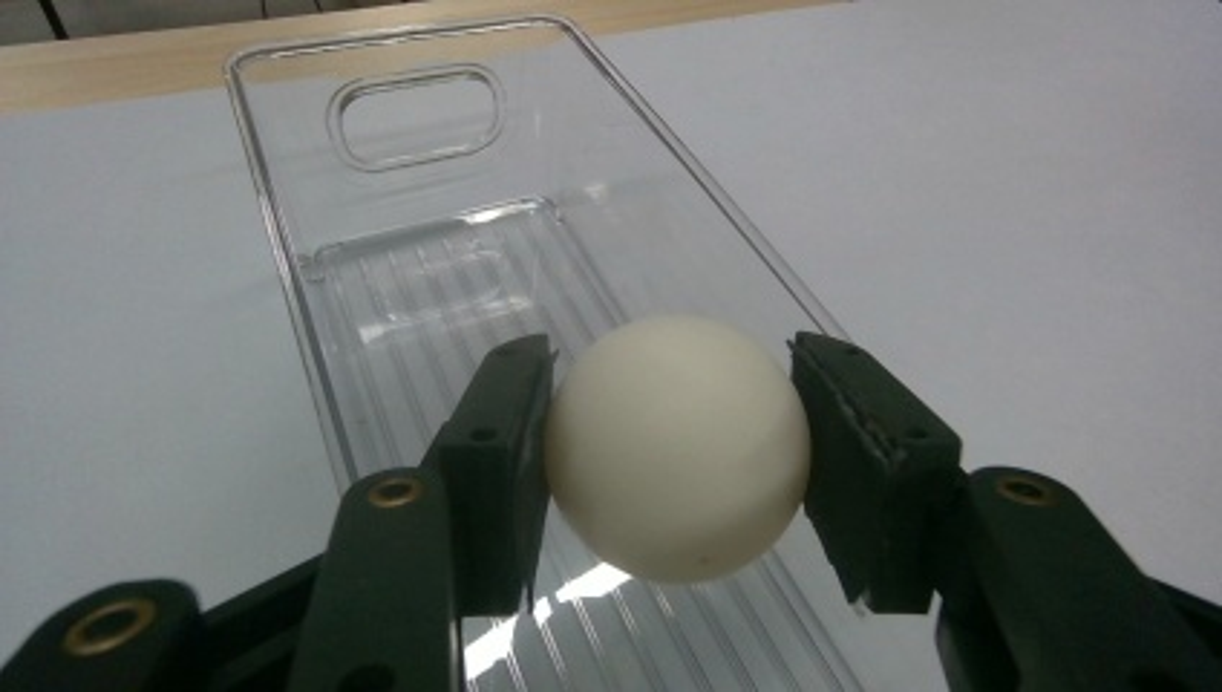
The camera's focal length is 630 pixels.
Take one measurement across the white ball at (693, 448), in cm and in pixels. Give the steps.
Actual size ≈ 3.5 cm
Endpoints: (546, 448), (808, 448)
Apparent size = 808 − 546 = 262 px
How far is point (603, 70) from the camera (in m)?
0.190
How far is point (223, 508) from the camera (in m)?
0.168
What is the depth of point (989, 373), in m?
0.228
